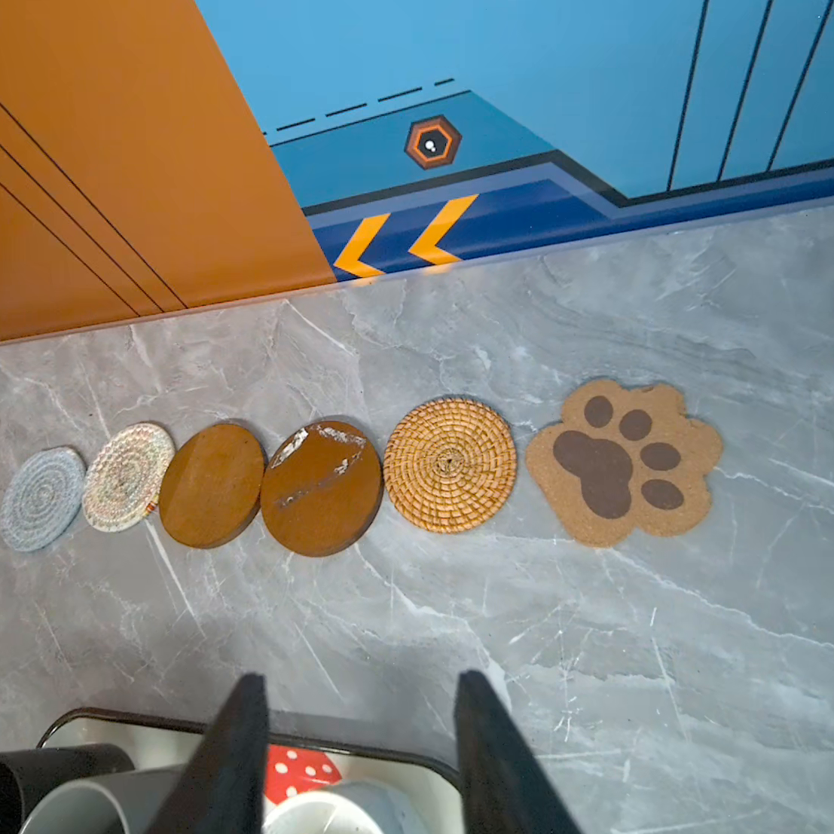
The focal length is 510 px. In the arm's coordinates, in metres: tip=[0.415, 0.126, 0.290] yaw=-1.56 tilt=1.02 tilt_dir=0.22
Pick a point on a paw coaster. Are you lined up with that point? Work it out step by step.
Paw coaster: pixel (627, 465)
Where the gripper would land, going straight down: (505, 713)
Gap right in the image ≈ 0.106 m
Gap up in the image ≈ 0.142 m
Image right, in the arm's axes = (cos(yaw), sin(yaw)) = (cos(-1.56), sin(-1.56)) = (0.011, -1.000)
Image up, in the arm's axes = (-sin(yaw), cos(yaw)) = (1.000, 0.011)
Move = gap right × image right + gap up × image up = 0.106 × (0.011, -1.000) + 0.142 × (1.000, 0.011) = (0.143, -0.104) m
Target = tip + move = (0.415, 0.126) + (0.143, -0.104) = (0.558, 0.022) m
Length of the move = √(0.143² + (-0.104)²) = 0.177 m
Lined up (within 0.02 m)? 0.177 ≥ 0.02, so no
